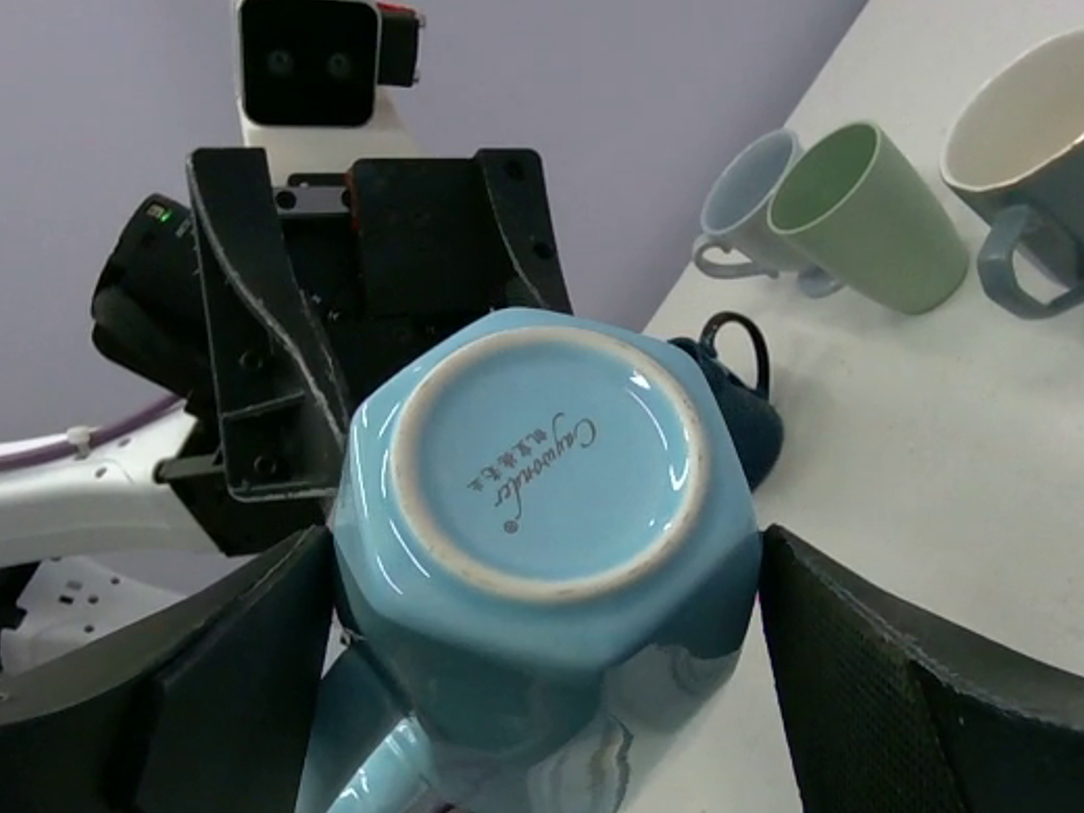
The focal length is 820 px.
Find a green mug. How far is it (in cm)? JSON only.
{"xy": [855, 207], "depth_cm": 43.8}
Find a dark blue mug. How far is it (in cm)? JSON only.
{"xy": [753, 422], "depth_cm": 52.9}
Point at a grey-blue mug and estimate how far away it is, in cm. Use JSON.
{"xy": [1072, 151], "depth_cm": 31.3}
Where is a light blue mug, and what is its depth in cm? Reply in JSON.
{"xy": [545, 526], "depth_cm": 11.5}
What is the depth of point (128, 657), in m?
0.084
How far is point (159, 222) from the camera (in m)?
0.281
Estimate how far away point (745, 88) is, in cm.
80.1
